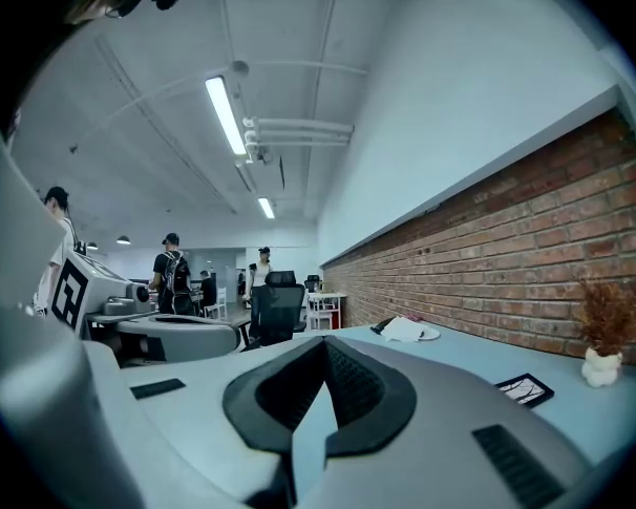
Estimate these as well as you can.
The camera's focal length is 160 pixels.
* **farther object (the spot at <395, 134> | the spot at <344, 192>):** the spot at <344, 192>
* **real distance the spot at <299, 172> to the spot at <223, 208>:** 3.14 metres
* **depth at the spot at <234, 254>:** 4.78 metres
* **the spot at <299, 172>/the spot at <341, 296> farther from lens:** the spot at <299, 172>
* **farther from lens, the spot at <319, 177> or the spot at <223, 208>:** the spot at <223, 208>
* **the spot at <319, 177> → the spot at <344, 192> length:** 1.30 metres
